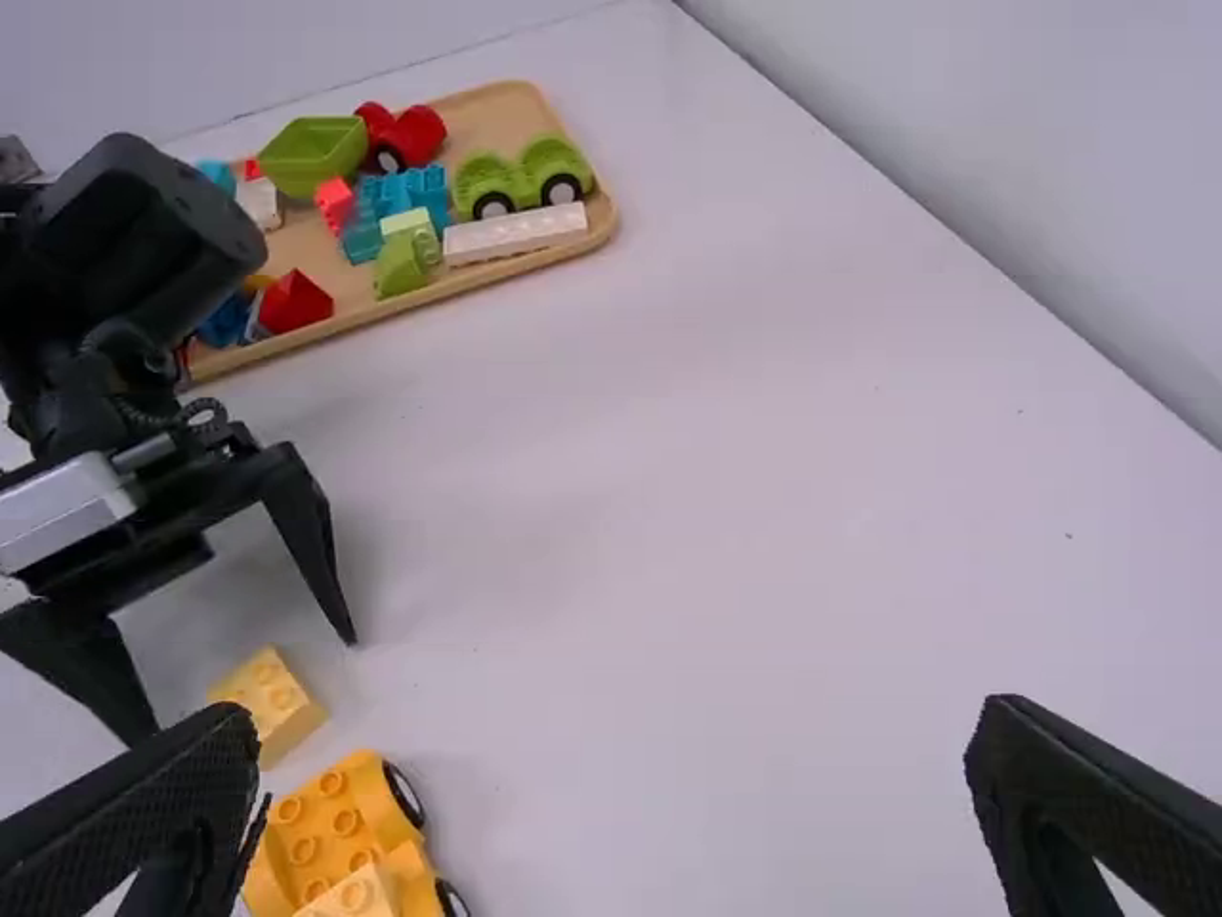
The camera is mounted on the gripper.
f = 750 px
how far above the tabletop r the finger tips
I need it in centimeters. 19.4
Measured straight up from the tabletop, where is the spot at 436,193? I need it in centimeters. 2.4
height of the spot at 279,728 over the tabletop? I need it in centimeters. 1.6
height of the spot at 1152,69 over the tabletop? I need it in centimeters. 11.2
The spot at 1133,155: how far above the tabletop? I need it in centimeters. 7.6
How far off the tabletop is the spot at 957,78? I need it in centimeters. 6.4
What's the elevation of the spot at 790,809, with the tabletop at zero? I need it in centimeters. 0.0
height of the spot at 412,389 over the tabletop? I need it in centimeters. 0.0
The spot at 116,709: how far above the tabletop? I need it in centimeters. 4.3
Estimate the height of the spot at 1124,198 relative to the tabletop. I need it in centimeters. 5.6
